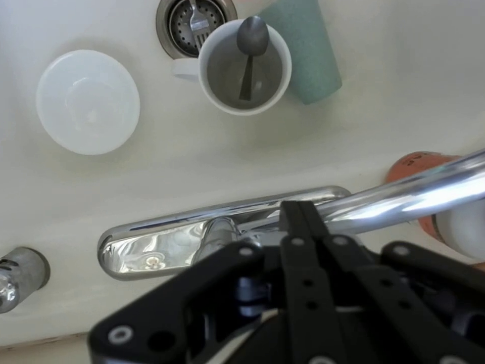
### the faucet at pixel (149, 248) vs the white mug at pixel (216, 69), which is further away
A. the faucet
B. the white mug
B

